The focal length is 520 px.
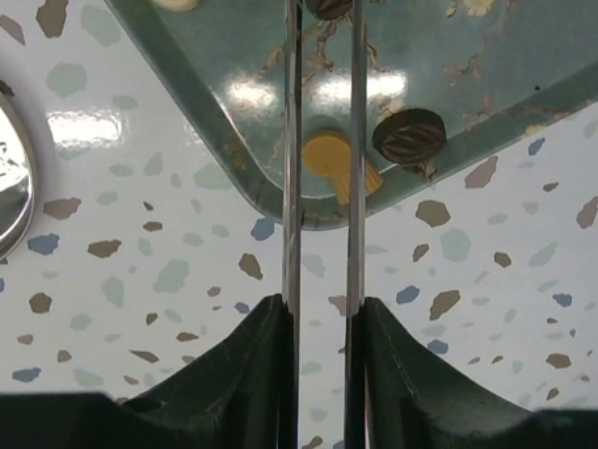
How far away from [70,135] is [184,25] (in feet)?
0.267

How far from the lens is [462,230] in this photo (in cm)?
29.8

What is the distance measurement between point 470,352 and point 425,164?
0.152 meters

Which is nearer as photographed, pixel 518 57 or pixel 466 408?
pixel 466 408

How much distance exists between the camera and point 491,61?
24.7 cm

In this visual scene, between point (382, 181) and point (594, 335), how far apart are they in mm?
207

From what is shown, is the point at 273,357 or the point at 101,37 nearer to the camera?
the point at 273,357

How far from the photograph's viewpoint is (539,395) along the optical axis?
369mm

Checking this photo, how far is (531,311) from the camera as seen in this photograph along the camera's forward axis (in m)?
0.329

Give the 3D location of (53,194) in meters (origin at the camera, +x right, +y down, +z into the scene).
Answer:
(-0.128, -0.015, 0.277)

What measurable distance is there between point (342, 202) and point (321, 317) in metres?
0.090

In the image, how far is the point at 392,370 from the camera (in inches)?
3.56

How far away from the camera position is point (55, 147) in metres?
0.265

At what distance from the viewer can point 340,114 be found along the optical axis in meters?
0.256

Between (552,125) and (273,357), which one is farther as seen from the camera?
(552,125)

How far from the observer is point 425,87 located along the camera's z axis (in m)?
0.252

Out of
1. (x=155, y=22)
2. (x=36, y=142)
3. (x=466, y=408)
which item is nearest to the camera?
(x=466, y=408)

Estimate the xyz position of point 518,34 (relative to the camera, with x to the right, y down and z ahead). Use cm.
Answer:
(10.4, -9.0, 24.1)

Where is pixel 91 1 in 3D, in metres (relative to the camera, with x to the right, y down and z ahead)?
(-0.091, -0.097, 0.235)

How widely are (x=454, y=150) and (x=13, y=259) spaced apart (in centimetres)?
24.8

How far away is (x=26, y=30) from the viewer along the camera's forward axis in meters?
0.239

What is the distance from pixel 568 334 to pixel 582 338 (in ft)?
0.040

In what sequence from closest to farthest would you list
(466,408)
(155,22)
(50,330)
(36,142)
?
(466,408) → (155,22) → (36,142) → (50,330)
